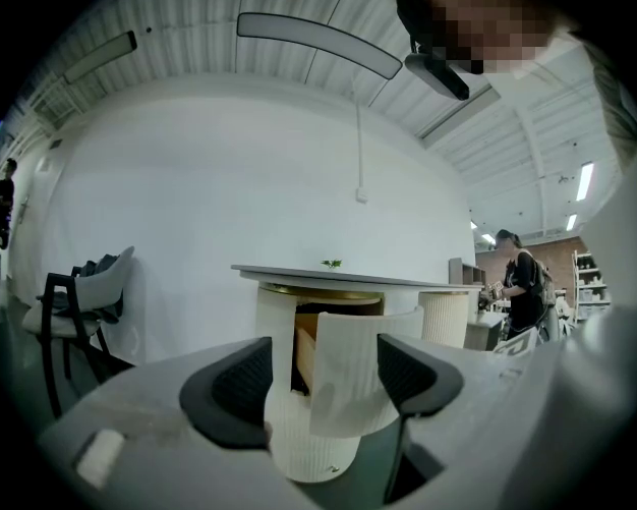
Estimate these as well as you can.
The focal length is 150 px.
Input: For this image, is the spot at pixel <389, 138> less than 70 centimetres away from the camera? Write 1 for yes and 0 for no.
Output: 0
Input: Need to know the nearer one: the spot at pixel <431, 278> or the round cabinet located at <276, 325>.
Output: The closer one is the round cabinet located at <276, 325>.
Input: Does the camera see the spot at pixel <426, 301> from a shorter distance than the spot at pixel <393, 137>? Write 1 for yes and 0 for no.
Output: 1
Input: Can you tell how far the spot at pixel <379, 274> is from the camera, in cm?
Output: About 98.0 centimetres from the camera.
